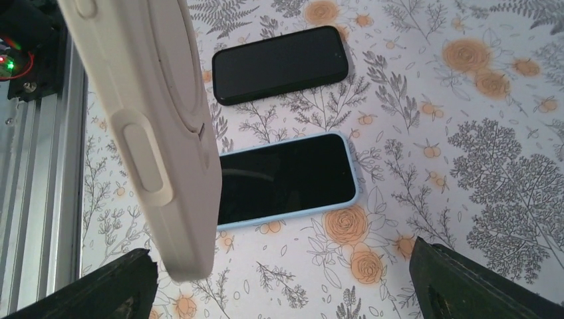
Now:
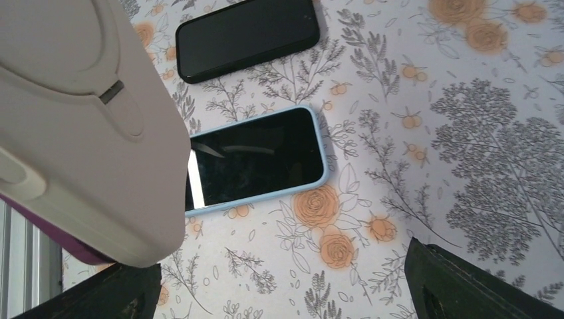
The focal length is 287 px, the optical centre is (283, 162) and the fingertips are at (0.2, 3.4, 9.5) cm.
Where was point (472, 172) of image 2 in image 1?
[487, 199]
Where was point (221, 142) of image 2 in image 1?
[255, 161]
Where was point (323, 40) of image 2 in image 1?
[350, 76]
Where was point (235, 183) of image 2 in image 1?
[268, 200]
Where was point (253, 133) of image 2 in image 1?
[286, 154]
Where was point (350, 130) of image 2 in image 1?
[377, 156]
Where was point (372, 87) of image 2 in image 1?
[395, 120]
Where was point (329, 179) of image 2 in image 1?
[358, 200]
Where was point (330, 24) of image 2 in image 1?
[357, 62]
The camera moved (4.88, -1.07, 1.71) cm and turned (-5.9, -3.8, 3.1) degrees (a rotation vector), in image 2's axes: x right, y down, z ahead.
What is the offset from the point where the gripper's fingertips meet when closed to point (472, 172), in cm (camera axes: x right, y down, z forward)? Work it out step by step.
In image 1: (487, 199)
Lens distortion: small
Without the rotation = (487, 199) rotated by (5.9, 3.8, -3.1) degrees = (517, 158)
Shift in x = 517 - 472 = 45 px
Pixels from centre = 517 - 283 = 234 px
Depth = (focal length · move right - pixels from centre · move ahead) / shift = (287 · 4.88 - 234 · 1.71) / 45 = (1400.56 - 400.14) / 45 = 1000.42 / 45 = 22.2 cm
Right of the camera ≈ 14.8 cm
Down from the camera ≈ 0.8 cm
Offset = (right, down, depth) - fingertips = (14.8, 0.8, 22.2) - (0.2, 3.4, 9.5) = (14.6, -2.6, 12.7) cm
Between the fingers? no
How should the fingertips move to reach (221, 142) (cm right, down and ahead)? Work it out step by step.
In image 1: (255, 161)
Lens distortion: small
Without the rotation = (255, 161) rotated by (5.9, 3.8, -3.1) degrees = (273, 132)
Shift in x = 273 - 221 = 52 px
Pixels from centre = 273 - 283 = -10 px
Depth = (focal length · move right - pixels from centre · move ahead) / shift = (287 · 4.88 - (-10) · 1.71) / 52 = (1400.56 - (-17.1)) / 52 = 1417.66 / 52 = 27.3 cm
Right of the camera = (x - centre x) · depth / focal length = (221 - 283) · 27.3 / 287 = -5.9 cm
Down from the camera = (y - centre y) · depth / focal length = (142 - 162) · 27.3 / 287 = -1.9 cm
Offset = (right, down, depth) - fingertips = (-5.9, -1.9, 27.3) - (0.2, 3.4, 9.5) = (-6.1, -5.3, 17.8) cm
Between the fingers? no
